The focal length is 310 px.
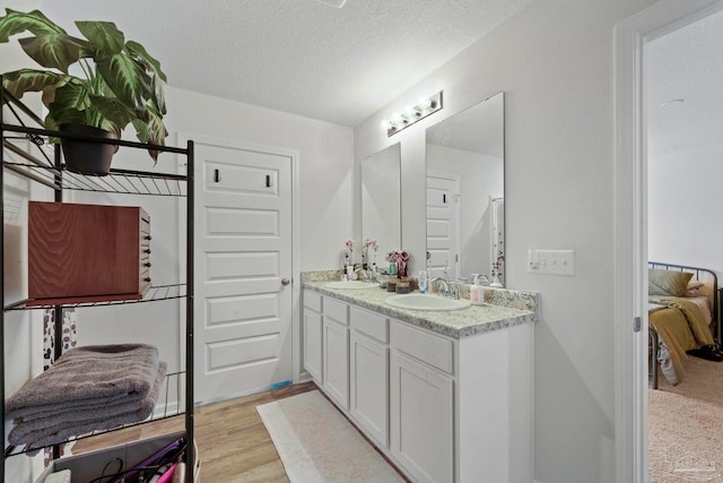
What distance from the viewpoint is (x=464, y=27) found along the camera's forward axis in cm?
174

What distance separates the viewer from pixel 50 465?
1180 mm

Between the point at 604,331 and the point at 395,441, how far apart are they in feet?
3.75

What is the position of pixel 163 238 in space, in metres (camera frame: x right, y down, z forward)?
(-1.50, -0.03, 2.31)

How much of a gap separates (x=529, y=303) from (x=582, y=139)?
81 centimetres

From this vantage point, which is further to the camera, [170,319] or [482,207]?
[170,319]

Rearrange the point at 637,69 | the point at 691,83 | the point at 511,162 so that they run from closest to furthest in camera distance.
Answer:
the point at 637,69
the point at 511,162
the point at 691,83

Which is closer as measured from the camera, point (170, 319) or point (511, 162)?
point (511, 162)

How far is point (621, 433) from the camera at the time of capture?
1.24 metres

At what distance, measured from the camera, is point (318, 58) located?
202cm

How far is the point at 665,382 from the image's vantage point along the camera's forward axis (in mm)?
2637

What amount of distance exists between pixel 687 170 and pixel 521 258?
406 centimetres

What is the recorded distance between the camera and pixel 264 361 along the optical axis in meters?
2.68

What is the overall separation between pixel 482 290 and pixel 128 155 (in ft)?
8.53

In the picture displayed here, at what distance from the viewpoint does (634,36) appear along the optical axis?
1212mm

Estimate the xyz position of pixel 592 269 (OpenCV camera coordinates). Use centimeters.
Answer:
(102, 13, 135)

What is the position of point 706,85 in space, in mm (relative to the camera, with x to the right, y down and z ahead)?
(2559, -1156, 2266)

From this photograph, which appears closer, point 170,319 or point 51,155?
point 51,155

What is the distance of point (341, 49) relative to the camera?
1929 mm

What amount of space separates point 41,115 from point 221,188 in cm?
134

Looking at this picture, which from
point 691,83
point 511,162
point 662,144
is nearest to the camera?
point 511,162

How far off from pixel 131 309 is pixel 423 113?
99.8 inches

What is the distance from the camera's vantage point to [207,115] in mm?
2490
